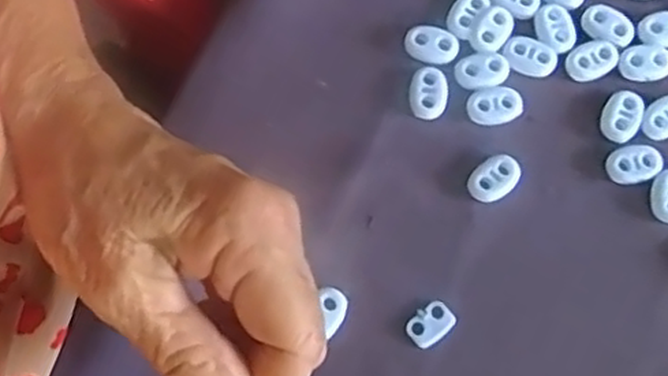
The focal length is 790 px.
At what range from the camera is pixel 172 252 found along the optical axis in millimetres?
223

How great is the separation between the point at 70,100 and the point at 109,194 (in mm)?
35

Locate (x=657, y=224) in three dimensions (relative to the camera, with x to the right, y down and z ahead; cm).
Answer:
(13.1, 1.5, 32.6)

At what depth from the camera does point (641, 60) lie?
34.1cm

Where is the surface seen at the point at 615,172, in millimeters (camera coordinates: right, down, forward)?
(114, -6, 327)

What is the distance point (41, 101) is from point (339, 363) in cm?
14.6

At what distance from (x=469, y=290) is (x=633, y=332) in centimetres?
6.7

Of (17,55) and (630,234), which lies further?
(630,234)

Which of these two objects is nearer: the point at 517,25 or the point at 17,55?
the point at 17,55

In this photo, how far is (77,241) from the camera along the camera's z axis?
0.218m

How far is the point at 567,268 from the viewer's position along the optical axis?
32.2 centimetres

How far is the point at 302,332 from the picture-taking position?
22.1cm

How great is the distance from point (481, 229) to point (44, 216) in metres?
0.175

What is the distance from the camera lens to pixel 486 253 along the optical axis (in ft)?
1.051

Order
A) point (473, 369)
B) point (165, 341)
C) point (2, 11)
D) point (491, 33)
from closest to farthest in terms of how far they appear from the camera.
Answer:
point (165, 341)
point (2, 11)
point (473, 369)
point (491, 33)

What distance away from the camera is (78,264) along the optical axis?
21.8 centimetres

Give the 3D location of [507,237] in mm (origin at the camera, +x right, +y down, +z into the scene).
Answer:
(70, 20, 323)

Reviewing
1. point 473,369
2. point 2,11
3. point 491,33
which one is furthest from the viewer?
point 491,33

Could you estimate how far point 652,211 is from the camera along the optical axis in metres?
0.327

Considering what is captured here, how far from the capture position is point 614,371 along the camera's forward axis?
0.311m

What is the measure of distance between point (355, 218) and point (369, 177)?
0.71 inches
